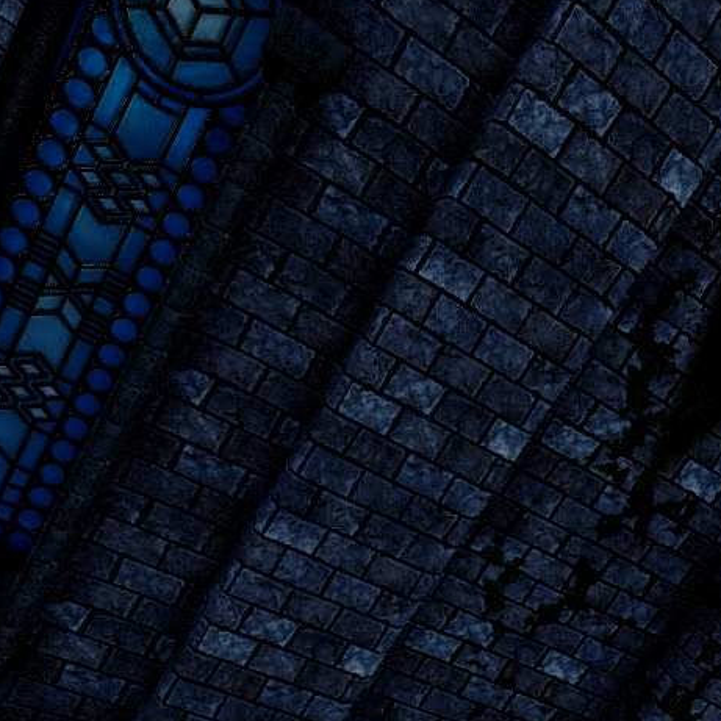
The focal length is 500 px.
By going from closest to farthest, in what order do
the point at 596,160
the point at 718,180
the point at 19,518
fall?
1. the point at 596,160
2. the point at 718,180
3. the point at 19,518

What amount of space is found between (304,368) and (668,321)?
2.08m

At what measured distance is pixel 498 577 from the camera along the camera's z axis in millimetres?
3071

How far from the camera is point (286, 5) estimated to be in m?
2.01

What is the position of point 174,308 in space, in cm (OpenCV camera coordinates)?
(-81, -22, 221)

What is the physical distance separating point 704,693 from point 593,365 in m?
2.35

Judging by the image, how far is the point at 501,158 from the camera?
7.37 ft

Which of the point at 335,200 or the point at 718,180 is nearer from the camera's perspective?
the point at 335,200

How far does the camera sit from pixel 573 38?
7.15 feet

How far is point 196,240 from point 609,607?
3375mm

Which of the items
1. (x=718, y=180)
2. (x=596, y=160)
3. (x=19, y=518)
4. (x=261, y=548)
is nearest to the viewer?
(x=596, y=160)

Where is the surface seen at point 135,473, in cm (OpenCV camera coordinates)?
(-118, 60, 263)

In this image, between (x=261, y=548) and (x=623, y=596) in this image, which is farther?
(x=623, y=596)

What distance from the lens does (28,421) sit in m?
2.94

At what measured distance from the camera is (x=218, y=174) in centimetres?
279

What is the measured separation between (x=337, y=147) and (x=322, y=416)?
1280 mm

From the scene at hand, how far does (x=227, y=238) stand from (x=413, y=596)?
2076 mm

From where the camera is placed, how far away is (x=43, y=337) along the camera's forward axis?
9.35 ft

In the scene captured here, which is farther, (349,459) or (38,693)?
(38,693)

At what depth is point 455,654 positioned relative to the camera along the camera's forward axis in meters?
3.16

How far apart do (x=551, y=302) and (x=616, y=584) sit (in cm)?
207

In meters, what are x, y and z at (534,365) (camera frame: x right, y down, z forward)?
(0.87, 0.03, 2.48)

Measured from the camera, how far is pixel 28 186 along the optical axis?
8.82ft
